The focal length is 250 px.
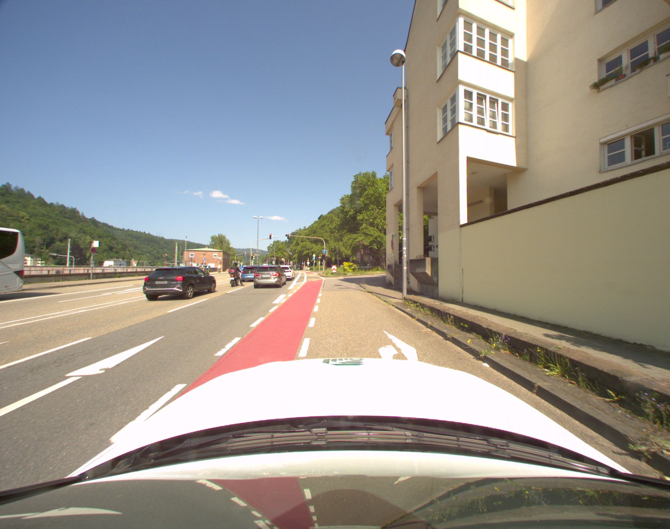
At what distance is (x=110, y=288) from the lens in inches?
741

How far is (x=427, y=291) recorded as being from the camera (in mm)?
11755

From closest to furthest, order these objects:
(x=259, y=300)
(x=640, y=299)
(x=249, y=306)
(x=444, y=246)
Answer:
(x=640, y=299) < (x=249, y=306) < (x=444, y=246) < (x=259, y=300)

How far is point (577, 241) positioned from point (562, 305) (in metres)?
1.37

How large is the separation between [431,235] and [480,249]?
13.1m

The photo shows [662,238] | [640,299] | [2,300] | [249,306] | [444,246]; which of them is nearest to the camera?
[662,238]

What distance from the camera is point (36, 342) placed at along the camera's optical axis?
5.23m

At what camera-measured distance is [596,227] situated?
15.8ft

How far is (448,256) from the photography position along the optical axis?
9858 millimetres

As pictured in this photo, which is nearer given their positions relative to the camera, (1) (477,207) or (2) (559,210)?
(2) (559,210)

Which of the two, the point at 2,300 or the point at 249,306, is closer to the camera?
the point at 249,306

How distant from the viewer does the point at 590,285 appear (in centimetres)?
492

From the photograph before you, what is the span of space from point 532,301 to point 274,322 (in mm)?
6529

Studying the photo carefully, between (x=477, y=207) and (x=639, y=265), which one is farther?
(x=477, y=207)

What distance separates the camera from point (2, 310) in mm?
9362

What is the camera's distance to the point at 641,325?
13.6ft

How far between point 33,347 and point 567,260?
1087cm

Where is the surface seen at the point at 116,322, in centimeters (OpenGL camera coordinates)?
(-617, -162, -693)

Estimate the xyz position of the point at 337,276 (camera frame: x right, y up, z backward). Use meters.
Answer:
(-0.24, -1.54, -29.02)

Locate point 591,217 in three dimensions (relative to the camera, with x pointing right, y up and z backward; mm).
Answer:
(4932, 880, -4905)

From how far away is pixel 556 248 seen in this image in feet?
18.3

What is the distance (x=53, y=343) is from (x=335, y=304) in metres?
7.17

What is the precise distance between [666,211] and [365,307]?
6811 millimetres
